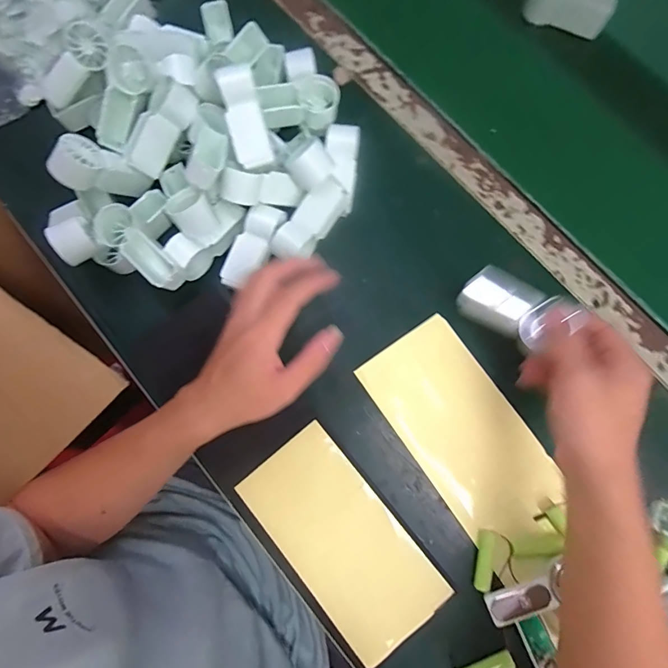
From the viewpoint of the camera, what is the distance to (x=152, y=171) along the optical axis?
0.420 metres

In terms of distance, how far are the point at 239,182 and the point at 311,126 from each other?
0.361ft

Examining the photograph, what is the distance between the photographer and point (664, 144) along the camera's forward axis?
49.3 centimetres

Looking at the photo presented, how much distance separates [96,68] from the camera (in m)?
0.414

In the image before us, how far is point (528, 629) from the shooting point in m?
0.368

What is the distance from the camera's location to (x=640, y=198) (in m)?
0.518

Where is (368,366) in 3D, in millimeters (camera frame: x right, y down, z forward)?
(35, 33, 421)

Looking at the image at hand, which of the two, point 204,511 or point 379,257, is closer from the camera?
point 379,257

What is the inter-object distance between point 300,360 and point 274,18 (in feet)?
1.453

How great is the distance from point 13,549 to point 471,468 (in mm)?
387

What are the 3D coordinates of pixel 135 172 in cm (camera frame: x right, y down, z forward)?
(-20.0, -16.2, 41.6)

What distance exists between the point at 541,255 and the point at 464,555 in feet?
1.024

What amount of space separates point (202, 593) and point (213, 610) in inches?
0.76

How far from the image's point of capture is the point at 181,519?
0.486m

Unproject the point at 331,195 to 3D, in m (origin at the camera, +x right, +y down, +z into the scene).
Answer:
(-0.002, -0.135, 0.402)

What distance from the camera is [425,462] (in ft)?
1.329

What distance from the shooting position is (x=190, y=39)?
0.439 meters

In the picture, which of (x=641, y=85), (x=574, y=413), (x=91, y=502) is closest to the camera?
(x=574, y=413)

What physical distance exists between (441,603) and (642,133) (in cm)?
57.6

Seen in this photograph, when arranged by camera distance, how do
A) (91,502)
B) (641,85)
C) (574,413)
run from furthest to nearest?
(641,85) → (91,502) → (574,413)

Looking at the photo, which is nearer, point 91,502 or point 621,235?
point 91,502

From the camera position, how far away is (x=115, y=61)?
400 millimetres

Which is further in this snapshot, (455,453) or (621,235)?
(621,235)
